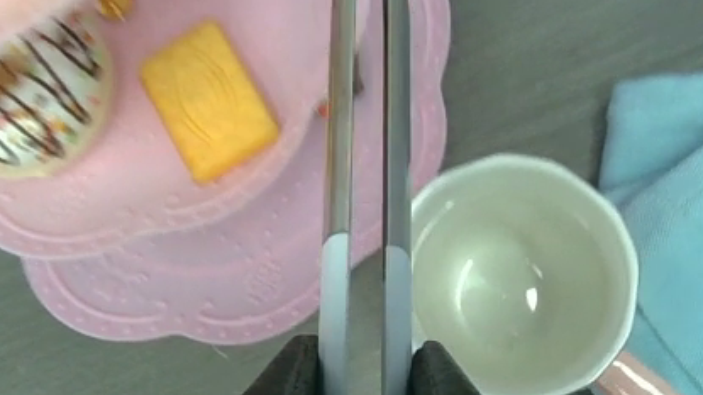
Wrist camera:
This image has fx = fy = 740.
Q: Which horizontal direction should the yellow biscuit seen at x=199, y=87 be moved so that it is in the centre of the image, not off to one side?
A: right
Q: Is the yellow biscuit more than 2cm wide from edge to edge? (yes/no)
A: yes
